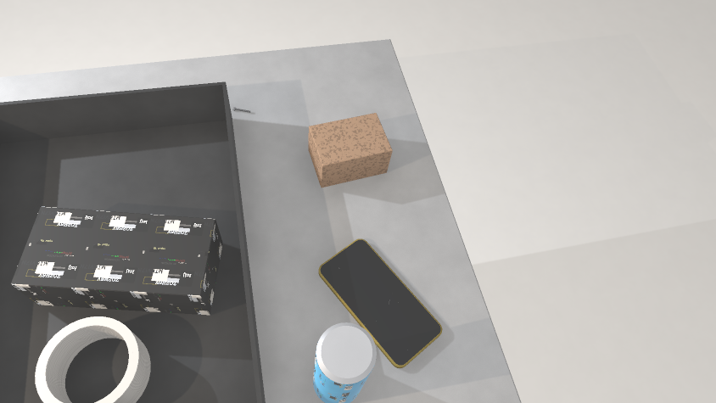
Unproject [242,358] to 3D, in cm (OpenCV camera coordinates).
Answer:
(-12.6, 17.1, 56.5)

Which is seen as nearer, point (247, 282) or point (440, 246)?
point (247, 282)

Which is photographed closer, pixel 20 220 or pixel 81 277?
pixel 81 277

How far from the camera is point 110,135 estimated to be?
68.9 centimetres

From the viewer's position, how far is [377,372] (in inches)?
22.62

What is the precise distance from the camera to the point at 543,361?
1388 mm

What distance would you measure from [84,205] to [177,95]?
178 millimetres

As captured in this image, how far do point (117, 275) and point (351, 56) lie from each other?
47.3cm

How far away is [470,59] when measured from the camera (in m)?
1.919

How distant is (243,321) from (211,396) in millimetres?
85

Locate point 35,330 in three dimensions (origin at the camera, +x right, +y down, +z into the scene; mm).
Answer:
(-349, 139, 558)

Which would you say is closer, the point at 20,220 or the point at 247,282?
the point at 247,282

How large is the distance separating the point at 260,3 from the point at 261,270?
1599mm

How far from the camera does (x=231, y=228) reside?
63.9cm

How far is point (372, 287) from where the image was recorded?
614 mm

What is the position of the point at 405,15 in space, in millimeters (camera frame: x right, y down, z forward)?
(186, -721, 2004)

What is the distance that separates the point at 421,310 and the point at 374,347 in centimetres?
16.1

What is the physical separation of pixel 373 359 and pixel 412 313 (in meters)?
0.161

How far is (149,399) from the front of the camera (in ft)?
1.758

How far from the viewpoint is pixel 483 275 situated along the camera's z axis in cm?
149.5

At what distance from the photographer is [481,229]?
61.75 inches
